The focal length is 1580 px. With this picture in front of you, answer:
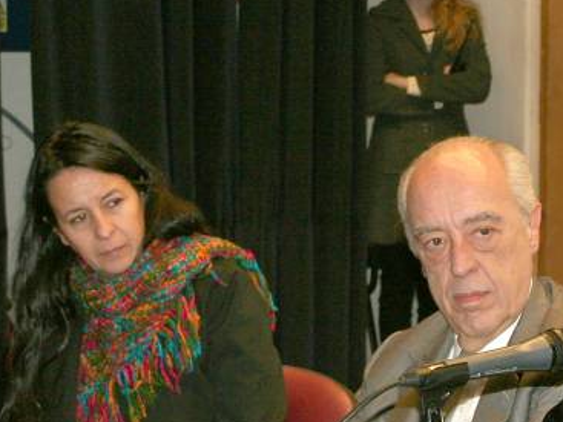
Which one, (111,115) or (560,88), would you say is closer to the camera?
(111,115)

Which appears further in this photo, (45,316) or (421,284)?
(421,284)

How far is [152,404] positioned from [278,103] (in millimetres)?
2957

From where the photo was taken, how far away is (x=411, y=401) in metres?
2.76

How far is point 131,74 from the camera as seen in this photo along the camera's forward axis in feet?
17.6

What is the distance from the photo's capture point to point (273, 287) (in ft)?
19.4

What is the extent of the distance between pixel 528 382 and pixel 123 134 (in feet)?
9.96

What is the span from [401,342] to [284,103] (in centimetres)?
316

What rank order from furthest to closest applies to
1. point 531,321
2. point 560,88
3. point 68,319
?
1. point 560,88
2. point 68,319
3. point 531,321

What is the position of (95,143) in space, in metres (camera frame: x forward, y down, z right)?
(3.18, -0.14, -0.37)

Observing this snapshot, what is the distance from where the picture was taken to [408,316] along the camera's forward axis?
624cm

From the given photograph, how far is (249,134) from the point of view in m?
5.79

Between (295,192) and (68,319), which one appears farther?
(295,192)

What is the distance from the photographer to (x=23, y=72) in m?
5.46

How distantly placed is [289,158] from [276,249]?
0.34 metres

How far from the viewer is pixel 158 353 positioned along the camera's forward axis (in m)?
3.01

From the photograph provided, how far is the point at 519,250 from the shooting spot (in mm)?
2633

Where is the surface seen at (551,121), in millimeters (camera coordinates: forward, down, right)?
(6326, -355, 1078)

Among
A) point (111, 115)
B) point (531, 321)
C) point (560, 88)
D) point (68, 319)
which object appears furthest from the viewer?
point (560, 88)

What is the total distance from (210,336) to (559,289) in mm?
710

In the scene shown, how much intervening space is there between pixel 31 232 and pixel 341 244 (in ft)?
9.51

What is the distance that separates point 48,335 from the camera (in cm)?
326

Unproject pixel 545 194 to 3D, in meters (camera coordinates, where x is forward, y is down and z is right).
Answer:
(6.36, -0.07, 1.06)
